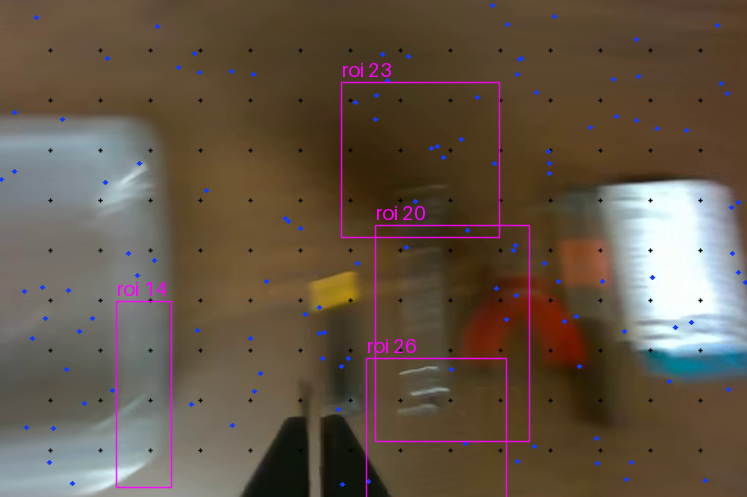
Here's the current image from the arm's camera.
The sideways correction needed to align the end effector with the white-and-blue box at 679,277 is twenty-nine centimetres right.
